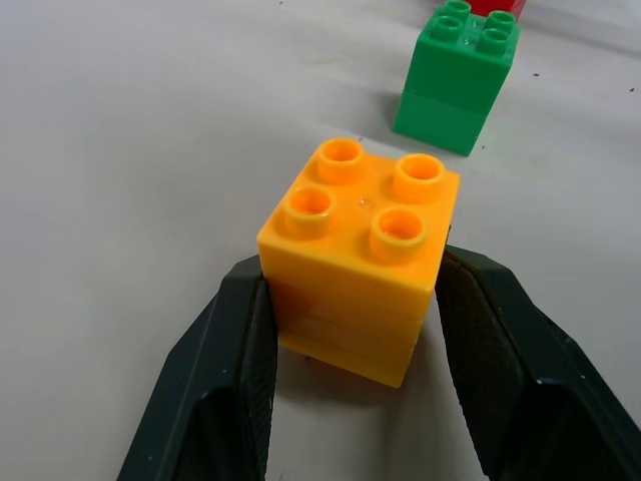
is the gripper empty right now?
No, it's got a block.
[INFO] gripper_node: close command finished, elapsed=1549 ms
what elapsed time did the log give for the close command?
The close command took 1549 ms.
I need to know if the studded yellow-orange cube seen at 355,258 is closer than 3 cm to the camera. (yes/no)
No
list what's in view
yellow-orange block, green block, part of a red block, black gripper fingers, pale surface
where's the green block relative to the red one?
The green block is next to the red one, on the same pale surface.
